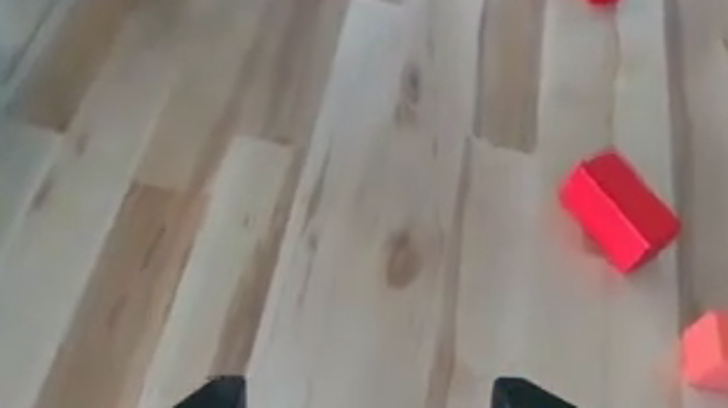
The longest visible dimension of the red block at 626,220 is 6 centimetres.
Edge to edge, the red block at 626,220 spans 4 centimetres.
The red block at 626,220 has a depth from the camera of 41 centimetres.
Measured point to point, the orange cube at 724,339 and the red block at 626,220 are 8 centimetres apart.
